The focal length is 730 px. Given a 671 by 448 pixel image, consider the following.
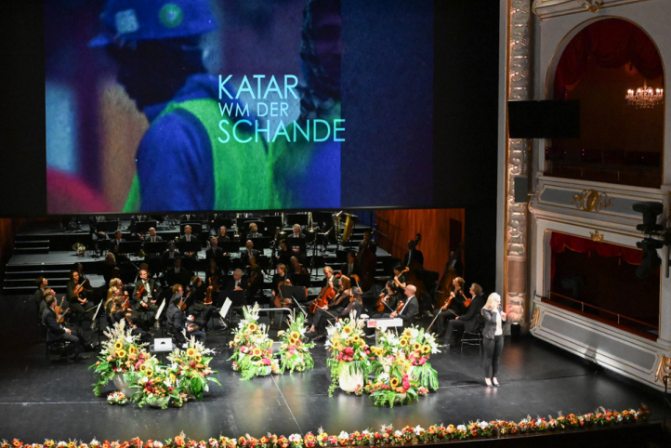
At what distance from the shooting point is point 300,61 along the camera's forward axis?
12.8 meters

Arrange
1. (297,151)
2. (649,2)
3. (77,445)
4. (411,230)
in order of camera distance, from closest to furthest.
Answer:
(77,445) → (649,2) → (297,151) → (411,230)

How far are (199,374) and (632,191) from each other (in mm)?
6869

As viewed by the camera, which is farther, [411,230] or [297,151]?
[411,230]

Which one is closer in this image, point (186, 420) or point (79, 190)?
point (186, 420)

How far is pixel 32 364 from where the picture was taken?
11.2 m

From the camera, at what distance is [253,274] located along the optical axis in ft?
43.3

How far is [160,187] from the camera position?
12.6 m

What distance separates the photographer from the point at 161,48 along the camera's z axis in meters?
12.2

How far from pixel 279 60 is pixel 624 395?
24.3 feet

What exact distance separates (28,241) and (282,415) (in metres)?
10.4

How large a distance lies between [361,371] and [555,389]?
111 inches

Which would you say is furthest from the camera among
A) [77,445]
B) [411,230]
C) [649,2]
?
[411,230]

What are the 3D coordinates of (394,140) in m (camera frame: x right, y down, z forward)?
(1.05, -1.53, 13.44)

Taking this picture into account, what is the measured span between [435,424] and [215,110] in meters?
6.29

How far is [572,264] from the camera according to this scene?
13701 millimetres

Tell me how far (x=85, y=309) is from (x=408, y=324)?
539cm

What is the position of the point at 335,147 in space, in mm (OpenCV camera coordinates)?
(-7, -1384, 13140)

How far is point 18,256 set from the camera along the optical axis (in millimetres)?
16369

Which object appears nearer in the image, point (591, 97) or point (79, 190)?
point (79, 190)

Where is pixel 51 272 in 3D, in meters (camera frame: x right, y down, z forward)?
(-6.13, 1.07, 15.36)

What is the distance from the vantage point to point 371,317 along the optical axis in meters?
12.3

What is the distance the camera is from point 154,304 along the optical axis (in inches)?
475
